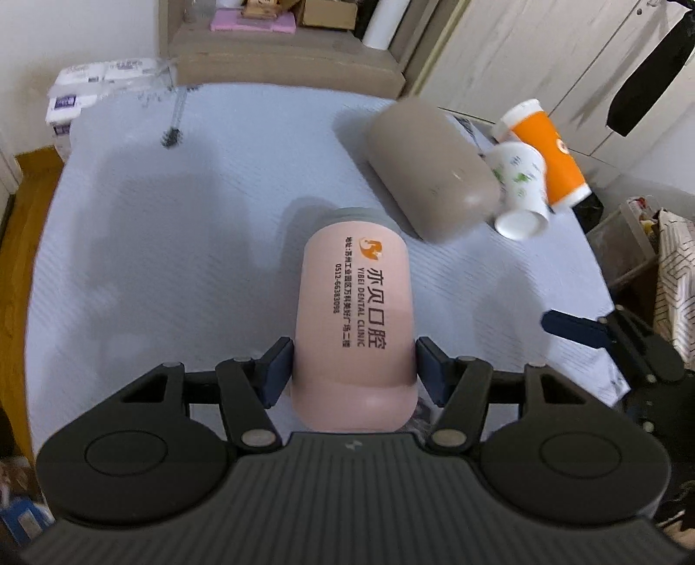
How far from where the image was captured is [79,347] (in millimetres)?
142

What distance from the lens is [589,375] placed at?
0.254m

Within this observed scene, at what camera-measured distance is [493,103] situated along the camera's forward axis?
618 mm

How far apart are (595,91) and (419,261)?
2.680 ft

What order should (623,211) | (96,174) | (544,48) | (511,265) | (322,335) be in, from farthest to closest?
(623,211), (544,48), (511,265), (96,174), (322,335)

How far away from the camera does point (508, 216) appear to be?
26.9cm

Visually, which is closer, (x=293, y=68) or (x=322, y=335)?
(x=322, y=335)

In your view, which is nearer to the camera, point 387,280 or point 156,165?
point 387,280

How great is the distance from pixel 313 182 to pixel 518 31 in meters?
0.558

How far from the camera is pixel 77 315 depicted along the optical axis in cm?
15.0

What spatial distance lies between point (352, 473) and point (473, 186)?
7.70 inches

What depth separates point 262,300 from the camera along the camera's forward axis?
19.6 cm

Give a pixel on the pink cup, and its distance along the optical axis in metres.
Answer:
(354, 321), 0.134 metres

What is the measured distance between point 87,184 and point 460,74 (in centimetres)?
64.3

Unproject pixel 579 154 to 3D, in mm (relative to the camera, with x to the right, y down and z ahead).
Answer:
(779, -391, 852)

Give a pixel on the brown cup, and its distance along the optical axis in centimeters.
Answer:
(429, 170), 21.1 centimeters

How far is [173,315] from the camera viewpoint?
17.4 centimetres

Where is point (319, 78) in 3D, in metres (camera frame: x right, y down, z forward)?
(-0.061, -0.366, 0.541)

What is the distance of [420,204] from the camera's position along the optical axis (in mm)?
222
